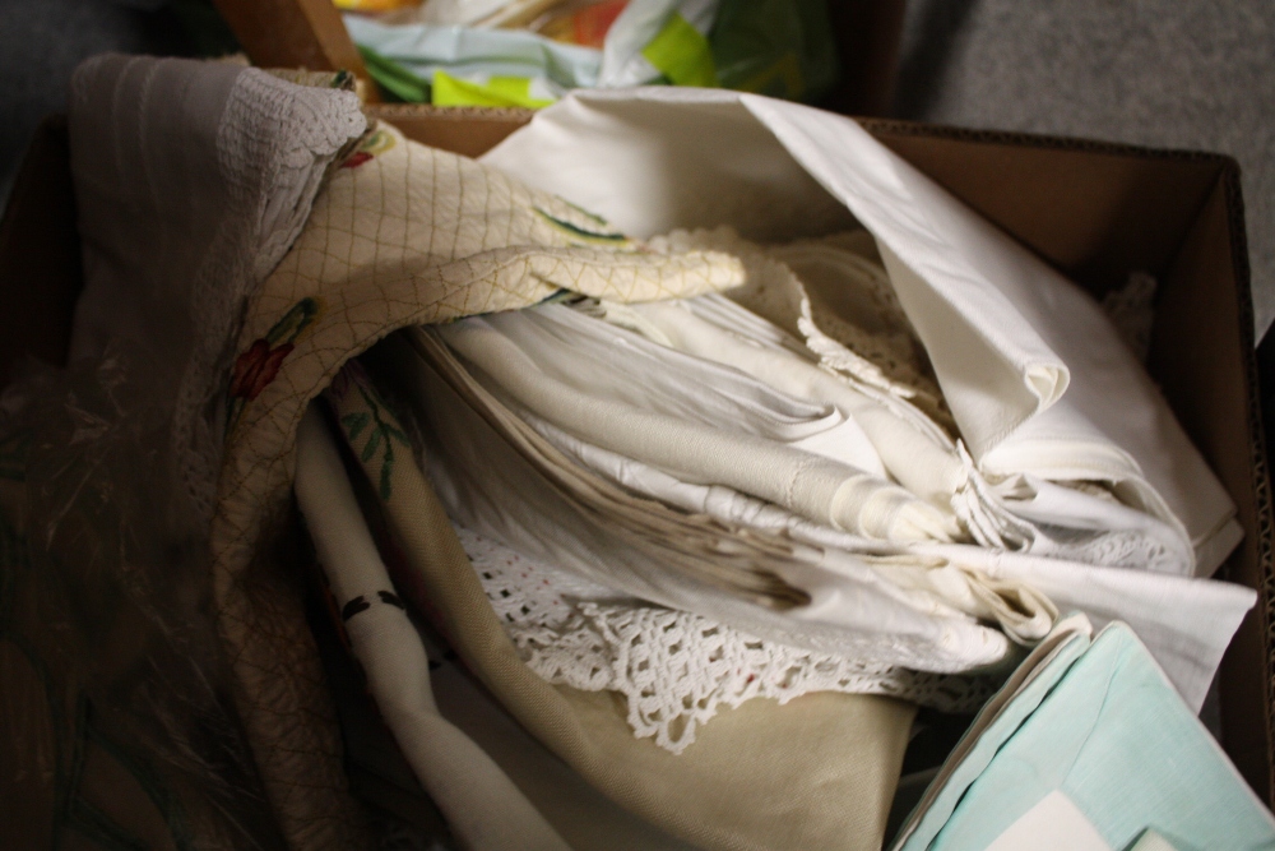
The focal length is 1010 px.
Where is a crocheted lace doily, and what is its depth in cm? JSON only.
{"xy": [671, 653], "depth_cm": 35.3}
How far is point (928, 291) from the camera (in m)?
0.385
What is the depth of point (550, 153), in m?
0.519
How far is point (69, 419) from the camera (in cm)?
41.0
